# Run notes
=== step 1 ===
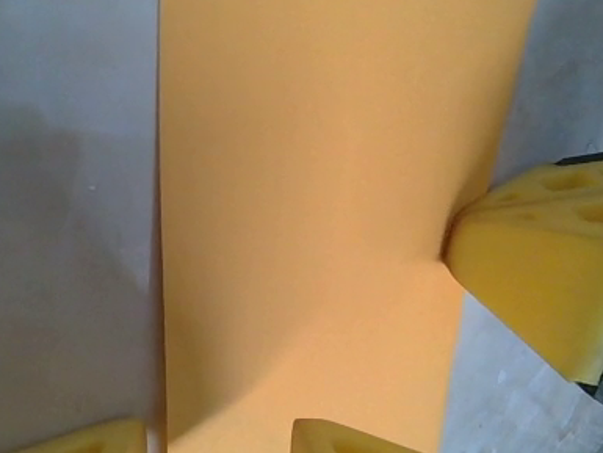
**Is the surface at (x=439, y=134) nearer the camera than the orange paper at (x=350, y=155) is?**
no

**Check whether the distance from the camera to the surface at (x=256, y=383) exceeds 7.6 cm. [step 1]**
yes

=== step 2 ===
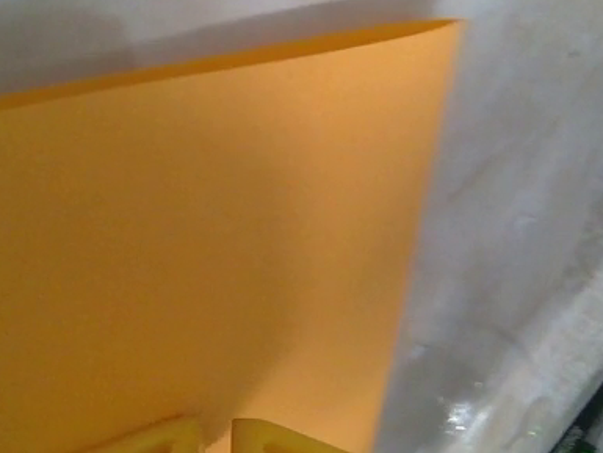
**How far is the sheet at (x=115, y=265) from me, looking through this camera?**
It's about 6.8 cm away.

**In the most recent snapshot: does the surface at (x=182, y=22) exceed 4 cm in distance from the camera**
yes

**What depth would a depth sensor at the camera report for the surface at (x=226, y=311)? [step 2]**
Maybe 8.7 cm.

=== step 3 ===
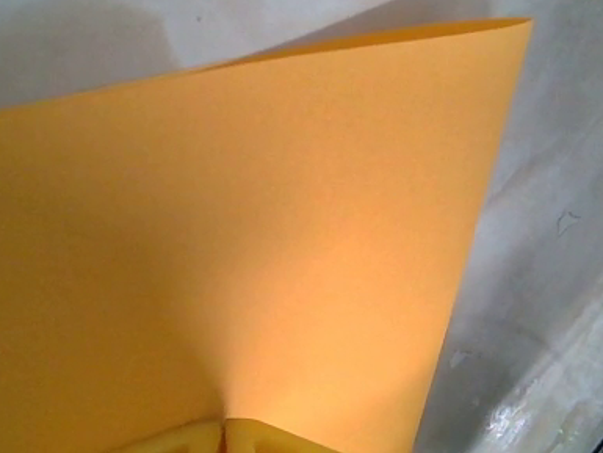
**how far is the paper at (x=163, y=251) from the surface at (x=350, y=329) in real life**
About 4.6 cm, straight-line.

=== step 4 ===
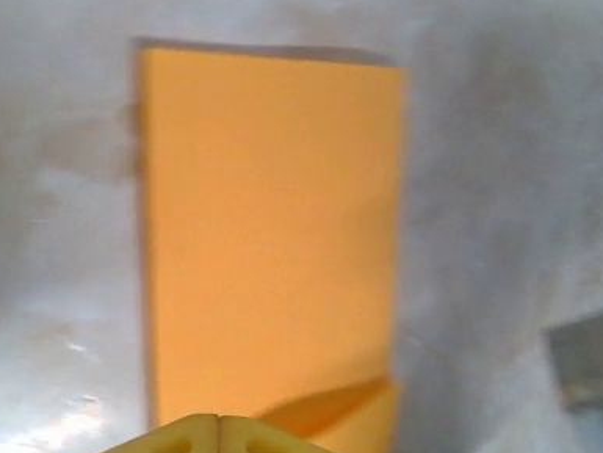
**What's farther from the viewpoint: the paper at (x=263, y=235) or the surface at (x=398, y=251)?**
Probably the surface at (x=398, y=251).

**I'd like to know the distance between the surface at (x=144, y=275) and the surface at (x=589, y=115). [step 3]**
My estimate is 13.2 cm.

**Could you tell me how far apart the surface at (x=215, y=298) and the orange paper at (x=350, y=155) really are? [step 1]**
I'd say 3.6 cm.

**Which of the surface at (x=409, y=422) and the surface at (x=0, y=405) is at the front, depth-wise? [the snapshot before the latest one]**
The surface at (x=0, y=405), I think.

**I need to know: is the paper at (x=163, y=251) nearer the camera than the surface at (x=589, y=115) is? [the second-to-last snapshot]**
yes

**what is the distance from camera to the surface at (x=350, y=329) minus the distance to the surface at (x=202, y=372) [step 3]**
2.4 cm.

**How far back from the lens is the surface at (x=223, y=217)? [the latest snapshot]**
Somewhere near 14.9 cm.

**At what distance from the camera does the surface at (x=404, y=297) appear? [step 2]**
13.0 cm from the camera.

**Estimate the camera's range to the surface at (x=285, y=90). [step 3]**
It's 7.1 cm away.

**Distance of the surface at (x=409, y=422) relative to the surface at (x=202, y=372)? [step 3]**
Approximately 7.9 cm.

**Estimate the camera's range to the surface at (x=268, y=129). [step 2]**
The depth is 7.9 cm.

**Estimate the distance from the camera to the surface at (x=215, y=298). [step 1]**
Roughly 9.4 cm.

